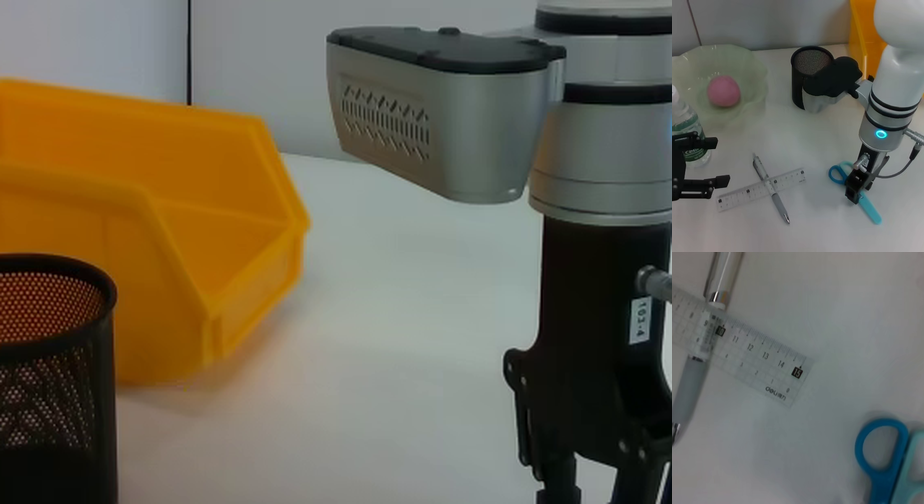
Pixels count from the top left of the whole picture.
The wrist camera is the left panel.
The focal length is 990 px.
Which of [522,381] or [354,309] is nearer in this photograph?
[522,381]

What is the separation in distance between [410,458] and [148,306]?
149 mm

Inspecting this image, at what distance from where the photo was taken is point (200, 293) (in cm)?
47.5

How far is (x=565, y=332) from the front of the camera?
358 mm

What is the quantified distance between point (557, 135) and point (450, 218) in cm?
46.3

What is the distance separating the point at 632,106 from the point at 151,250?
0.809 feet

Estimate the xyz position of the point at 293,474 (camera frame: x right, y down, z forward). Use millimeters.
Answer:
(-20, 104, 466)

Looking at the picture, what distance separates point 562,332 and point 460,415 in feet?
0.568

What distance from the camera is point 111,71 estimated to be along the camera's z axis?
31.54 inches

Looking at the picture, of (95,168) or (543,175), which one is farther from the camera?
(95,168)

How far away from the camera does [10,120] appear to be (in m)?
0.630

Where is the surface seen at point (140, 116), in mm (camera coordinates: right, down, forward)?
(-119, -83, 601)

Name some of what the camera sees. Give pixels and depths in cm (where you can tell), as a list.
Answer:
- yellow trash can [64,210]: 48.3 cm
- black mesh pen holder [12,412]

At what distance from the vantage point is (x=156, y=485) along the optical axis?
45.2cm

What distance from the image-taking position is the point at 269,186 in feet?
1.932

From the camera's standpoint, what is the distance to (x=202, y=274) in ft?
2.025

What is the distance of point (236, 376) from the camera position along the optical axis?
1.791ft

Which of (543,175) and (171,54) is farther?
(171,54)
